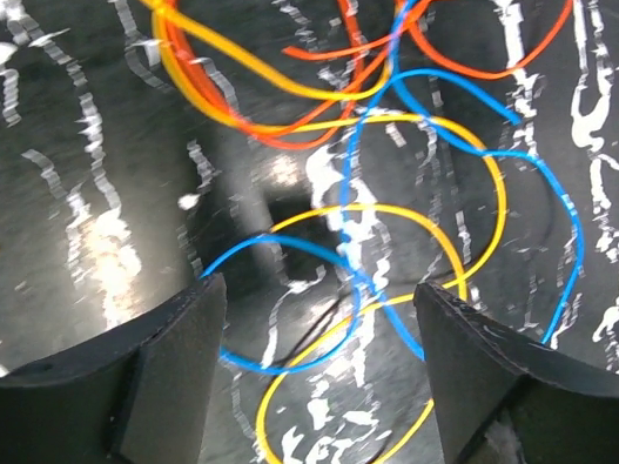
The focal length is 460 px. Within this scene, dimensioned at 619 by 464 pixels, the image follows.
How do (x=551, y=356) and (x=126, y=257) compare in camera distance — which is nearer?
(x=551, y=356)

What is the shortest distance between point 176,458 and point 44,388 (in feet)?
0.187

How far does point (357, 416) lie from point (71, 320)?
13.1cm

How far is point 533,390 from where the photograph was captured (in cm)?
7.0

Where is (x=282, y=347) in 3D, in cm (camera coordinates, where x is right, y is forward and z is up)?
(-1.2, 20.1, -5.0)

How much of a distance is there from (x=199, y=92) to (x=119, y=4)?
41mm

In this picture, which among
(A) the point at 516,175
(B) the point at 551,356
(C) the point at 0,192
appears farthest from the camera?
(A) the point at 516,175

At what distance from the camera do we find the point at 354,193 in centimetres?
19.7

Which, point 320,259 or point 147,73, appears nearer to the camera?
point 147,73

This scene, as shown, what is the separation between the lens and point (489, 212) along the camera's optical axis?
21.0 centimetres

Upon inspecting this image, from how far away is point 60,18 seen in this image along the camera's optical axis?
0.167 metres

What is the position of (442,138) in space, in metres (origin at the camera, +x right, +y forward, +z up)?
(0.059, 0.200, 0.042)

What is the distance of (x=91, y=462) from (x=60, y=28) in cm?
15.9

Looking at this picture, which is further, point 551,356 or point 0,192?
point 0,192

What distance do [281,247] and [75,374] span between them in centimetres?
12.8

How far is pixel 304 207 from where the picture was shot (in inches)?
7.63

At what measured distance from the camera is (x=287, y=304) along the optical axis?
0.199 m

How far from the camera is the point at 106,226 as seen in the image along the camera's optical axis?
0.592 feet

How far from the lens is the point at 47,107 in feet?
0.560

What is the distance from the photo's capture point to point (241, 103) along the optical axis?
183 mm

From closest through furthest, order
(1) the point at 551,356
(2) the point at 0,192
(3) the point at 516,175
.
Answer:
(1) the point at 551,356
(2) the point at 0,192
(3) the point at 516,175

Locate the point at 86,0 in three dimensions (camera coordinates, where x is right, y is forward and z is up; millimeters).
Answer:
(-81, 168, 84)

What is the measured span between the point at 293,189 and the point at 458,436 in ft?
0.380
